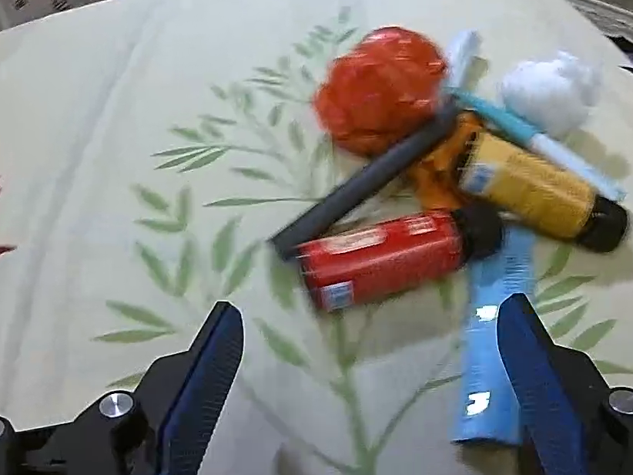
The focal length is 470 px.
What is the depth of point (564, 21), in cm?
30.3
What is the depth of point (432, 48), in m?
0.22
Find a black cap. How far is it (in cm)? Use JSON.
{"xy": [604, 230], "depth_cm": 16.1}
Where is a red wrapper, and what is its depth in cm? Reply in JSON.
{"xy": [382, 88], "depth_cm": 17.9}
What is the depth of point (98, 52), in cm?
27.7
